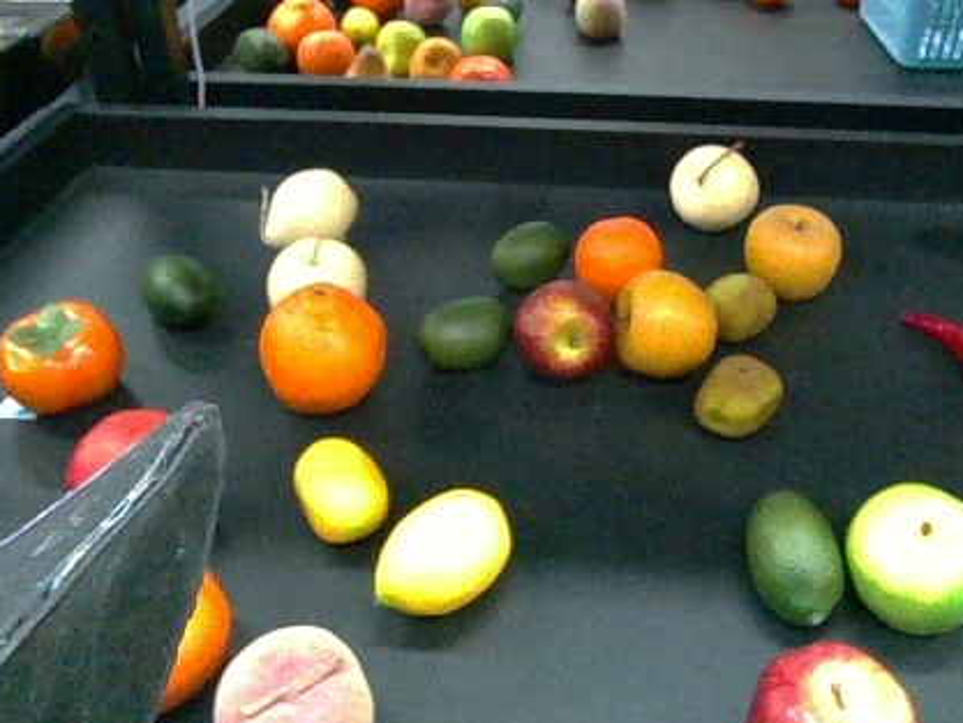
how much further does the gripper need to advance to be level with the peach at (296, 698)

201mm.

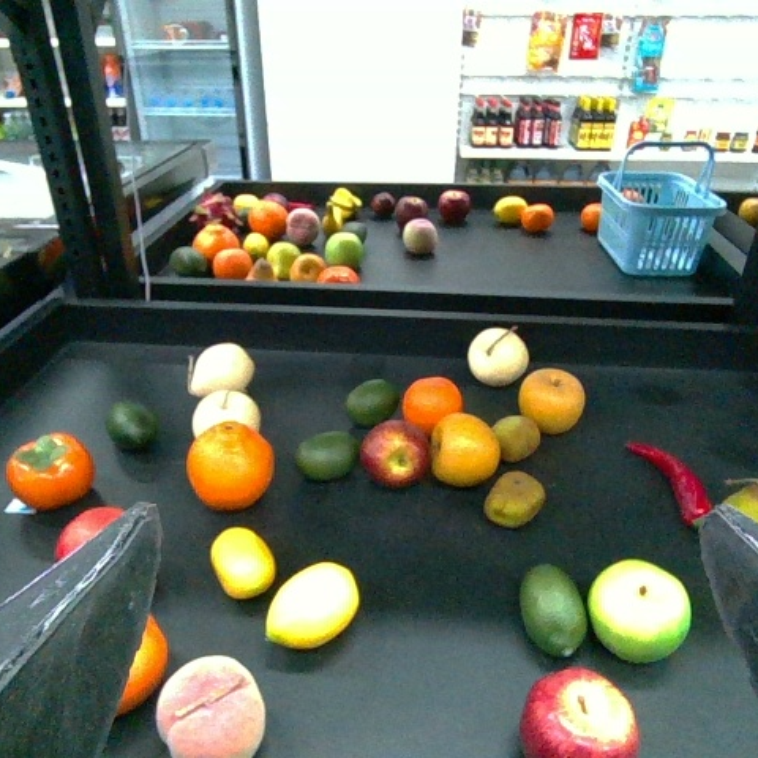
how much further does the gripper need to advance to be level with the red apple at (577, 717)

195mm.

